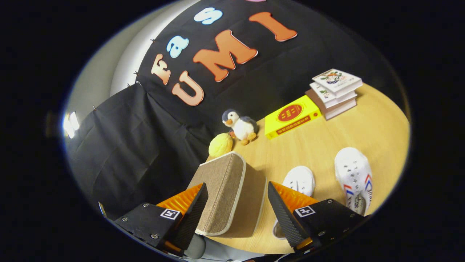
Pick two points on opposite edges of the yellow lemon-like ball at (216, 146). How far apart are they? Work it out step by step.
Actual size ≈ 16.0 cm
Edge pixels: (208, 150), (232, 139)
Size in the image = √((232 − 208)² + (150 − 139)²) = 26 px
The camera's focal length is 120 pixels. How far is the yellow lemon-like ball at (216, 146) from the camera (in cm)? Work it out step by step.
Distance = focal length × actual size ÷ size in the image = 120 × 16.0 ÷ 26 = 73.8 cm
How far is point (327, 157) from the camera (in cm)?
27.4
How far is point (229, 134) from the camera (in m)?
0.73
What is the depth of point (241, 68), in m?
0.63
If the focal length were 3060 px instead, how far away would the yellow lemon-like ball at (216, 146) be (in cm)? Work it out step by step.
Distance = focal length × actual size ÷ size in the image = 3060 × 16.0 ÷ 26 = 1883.1 cm
